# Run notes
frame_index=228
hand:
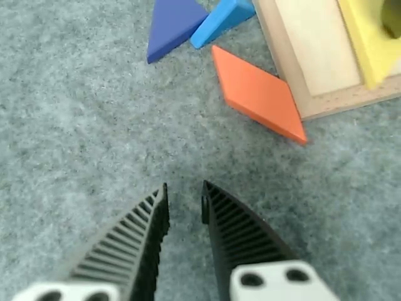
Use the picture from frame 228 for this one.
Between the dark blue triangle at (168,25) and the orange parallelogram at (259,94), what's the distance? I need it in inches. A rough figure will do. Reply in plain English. About 3 inches apart.
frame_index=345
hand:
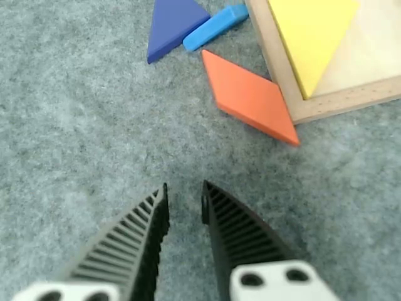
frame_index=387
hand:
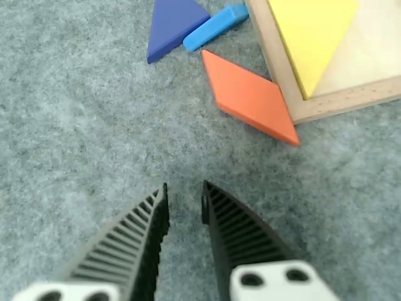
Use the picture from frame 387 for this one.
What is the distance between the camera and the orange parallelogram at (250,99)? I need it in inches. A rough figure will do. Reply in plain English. Around 6 inches.
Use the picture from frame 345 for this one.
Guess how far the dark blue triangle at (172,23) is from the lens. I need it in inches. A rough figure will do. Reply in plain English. It's about 7 inches away.
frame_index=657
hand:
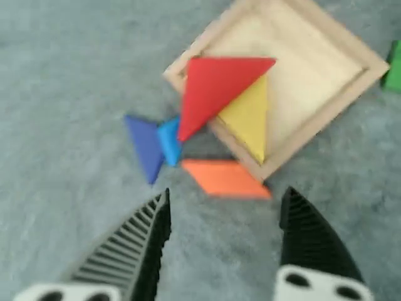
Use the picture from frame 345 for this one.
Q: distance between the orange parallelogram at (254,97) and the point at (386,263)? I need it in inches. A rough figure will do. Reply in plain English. Approximately 4 inches.
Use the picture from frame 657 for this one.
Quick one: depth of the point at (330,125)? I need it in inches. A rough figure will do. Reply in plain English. The depth is 9 inches.
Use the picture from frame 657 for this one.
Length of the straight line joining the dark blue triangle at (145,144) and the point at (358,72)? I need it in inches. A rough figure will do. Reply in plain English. They're about 7 inches apart.
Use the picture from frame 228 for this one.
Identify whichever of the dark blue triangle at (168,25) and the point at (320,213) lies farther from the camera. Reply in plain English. The dark blue triangle at (168,25) is the more distant one.
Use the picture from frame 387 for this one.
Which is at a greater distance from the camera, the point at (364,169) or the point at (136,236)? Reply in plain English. The point at (364,169) sits farther back.
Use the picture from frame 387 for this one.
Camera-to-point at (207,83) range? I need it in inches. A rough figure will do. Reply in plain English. Roughly 7 inches from the viewpoint.
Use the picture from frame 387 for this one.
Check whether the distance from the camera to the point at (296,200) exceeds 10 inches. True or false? False
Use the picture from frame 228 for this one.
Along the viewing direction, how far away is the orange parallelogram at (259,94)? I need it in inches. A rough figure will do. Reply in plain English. 6 inches, roughly.
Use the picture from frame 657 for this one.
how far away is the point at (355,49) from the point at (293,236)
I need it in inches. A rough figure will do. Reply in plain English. I get 7 inches.
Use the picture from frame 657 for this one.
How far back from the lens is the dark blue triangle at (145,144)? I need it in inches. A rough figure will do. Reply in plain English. That's 10 inches.
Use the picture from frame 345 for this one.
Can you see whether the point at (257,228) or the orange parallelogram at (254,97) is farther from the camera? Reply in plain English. Probably the orange parallelogram at (254,97).
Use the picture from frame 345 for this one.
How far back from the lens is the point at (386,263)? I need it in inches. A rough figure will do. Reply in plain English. 5 inches from the camera.
